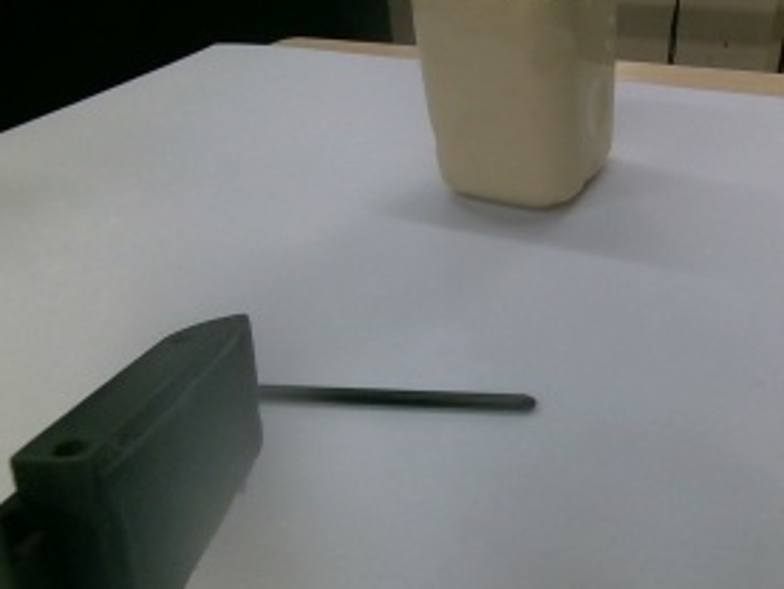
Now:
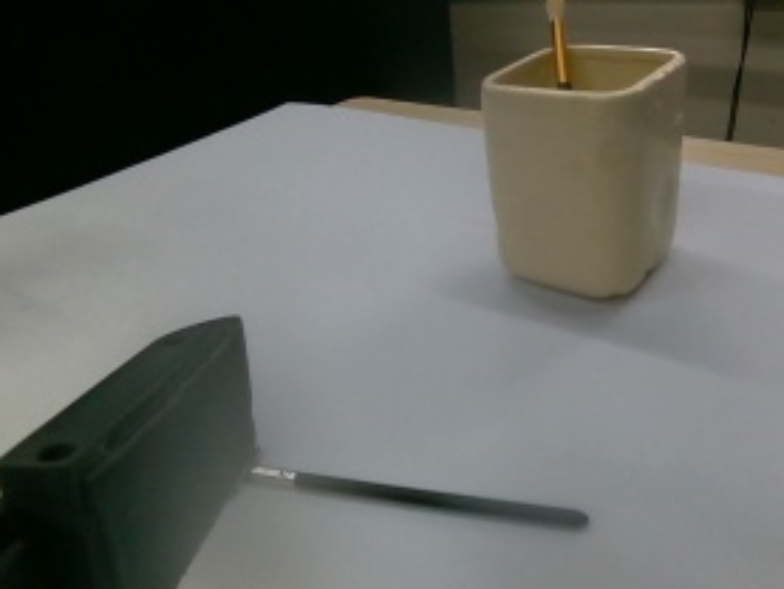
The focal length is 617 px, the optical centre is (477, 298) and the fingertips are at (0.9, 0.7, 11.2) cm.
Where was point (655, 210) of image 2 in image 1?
[591, 116]
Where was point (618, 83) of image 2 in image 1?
out of view
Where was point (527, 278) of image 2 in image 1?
[469, 194]
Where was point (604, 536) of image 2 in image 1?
[551, 418]
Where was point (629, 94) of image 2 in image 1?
out of view
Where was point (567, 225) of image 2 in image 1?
[505, 133]
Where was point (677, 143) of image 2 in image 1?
[610, 44]
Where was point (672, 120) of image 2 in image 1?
[604, 21]
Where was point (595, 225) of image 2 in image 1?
[532, 130]
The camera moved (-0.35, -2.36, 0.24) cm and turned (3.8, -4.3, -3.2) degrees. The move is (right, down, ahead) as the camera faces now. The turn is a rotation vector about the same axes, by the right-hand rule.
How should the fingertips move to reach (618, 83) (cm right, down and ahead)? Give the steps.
Same point in image 1: out of view, so can't triangulate
Depth by eye: about 33.1 cm
Right of the camera = (x - centre x) * depth / focal length = (618 - 477) * 33.1 / 617 = 7.6 cm
Down from the camera = (y - centre y) * depth / focal length = (83 - 298) * 33.1 / 617 = -11.5 cm
Offset = (right, down, depth) - fingertips = (7.6, -11.5, 33.1) - (0.9, 0.7, 11.2) = (6.7, -12.2, 21.9) cm
Would closing now pinch that exact spot? no
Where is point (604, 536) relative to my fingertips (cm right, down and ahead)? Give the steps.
Same point in image 1: (551, 418)
Lens distortion: small
With the camera's turn undone = (551, 418) rotated by (-3.8, 4.3, 3.2) degrees = (592, 468)
Disparity in y = 468 - 536 = -68 px
Pixels from centre = 468 - 298 = 170 px
Depth = (focal length * move down - pixels from centre * move ahead) / disparity = (617 * (-2.36) - 170 * 0.24) / (-68) = (-1456.12 - 40.8) / (-68) = -1496.92 / (-68) = 22.0 cm
Right of the camera = (x - centre x) * depth / focal length = (604 - 477) * 22.0 / 617 = 4.5 cm
Down from the camera = (y - centre y) * depth / focal length = (536 - 298) * 22.0 / 617 = 8.5 cm
Offset = (right, down, depth) - fingertips = (4.5, 8.5, 22.0) - (0.9, 0.7, 11.2) = (3.6, 7.8, 10.8) cm
Would closing now pinch that exact spot? no
